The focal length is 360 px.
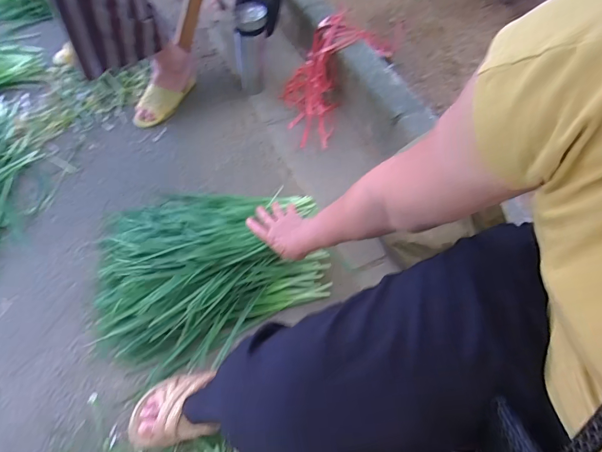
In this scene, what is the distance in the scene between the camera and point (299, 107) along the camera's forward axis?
106.8 centimetres

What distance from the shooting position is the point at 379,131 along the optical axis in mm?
978

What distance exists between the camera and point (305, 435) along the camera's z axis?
0.26 metres

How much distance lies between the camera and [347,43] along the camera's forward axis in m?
1.03

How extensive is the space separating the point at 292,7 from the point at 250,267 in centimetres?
88.3

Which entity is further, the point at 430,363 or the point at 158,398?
the point at 158,398

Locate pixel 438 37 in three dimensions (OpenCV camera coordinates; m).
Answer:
(0.425, -0.590, 1.177)

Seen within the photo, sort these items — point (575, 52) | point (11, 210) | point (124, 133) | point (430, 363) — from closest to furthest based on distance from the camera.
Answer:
point (575, 52)
point (430, 363)
point (11, 210)
point (124, 133)

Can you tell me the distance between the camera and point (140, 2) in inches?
30.51

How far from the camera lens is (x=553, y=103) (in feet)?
0.66

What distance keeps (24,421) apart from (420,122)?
100.3cm

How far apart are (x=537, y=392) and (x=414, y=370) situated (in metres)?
0.12

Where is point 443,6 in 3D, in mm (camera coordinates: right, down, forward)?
(465, -725, 1243)

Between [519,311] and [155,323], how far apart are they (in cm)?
59.5

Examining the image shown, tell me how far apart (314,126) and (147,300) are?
635 mm

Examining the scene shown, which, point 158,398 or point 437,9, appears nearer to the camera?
point 158,398

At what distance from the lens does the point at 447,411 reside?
0.30 meters

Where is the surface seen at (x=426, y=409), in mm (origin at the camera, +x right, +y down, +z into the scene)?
(94, 139, 285)

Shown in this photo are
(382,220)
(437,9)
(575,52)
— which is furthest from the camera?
(437,9)

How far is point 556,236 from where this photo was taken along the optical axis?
23.7 cm

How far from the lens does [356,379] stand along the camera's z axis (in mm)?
274

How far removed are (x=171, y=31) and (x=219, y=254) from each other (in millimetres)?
875

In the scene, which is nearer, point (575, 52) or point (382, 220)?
point (575, 52)
